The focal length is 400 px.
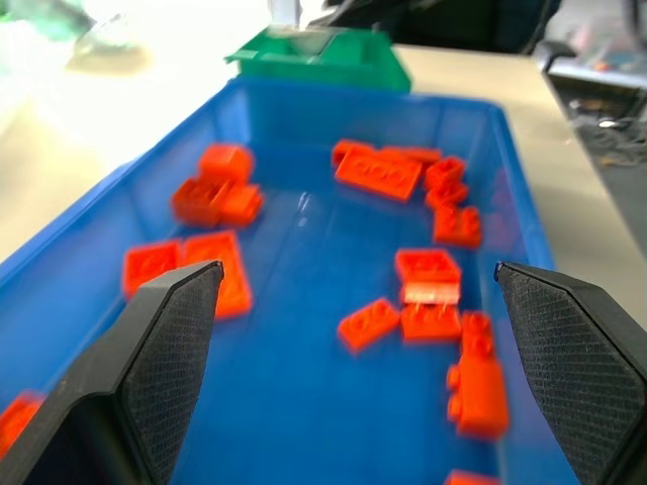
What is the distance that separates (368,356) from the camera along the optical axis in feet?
0.669

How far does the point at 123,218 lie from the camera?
0.223 m

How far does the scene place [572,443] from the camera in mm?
70

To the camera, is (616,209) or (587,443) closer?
(587,443)

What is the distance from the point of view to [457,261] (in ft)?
0.838

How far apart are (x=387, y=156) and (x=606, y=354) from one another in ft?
0.908

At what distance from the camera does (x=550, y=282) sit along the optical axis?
3.16 inches

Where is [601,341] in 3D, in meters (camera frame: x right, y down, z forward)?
(0.045, 0.016, 0.063)

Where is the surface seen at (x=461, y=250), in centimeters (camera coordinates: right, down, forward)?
(9.1, 0.4, 26.3)

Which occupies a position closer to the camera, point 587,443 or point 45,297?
point 587,443

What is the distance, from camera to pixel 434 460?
0.547 ft

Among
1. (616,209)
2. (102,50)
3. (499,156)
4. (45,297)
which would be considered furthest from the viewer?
(102,50)

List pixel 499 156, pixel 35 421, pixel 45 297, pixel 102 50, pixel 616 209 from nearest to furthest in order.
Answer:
1. pixel 35 421
2. pixel 45 297
3. pixel 499 156
4. pixel 616 209
5. pixel 102 50

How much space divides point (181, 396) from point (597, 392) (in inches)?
2.80

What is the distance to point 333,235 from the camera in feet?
0.898

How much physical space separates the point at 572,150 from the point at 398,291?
29.9 centimetres

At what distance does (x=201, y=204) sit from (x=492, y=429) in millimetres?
208

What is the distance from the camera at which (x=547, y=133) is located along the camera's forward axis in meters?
0.434

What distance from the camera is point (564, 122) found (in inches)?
18.26

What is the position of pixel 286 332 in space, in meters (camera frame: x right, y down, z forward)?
(-0.020, 0.048, 0.214)

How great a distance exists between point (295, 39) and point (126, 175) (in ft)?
0.971

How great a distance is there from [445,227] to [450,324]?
0.258 feet

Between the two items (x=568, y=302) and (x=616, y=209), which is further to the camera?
(x=616, y=209)
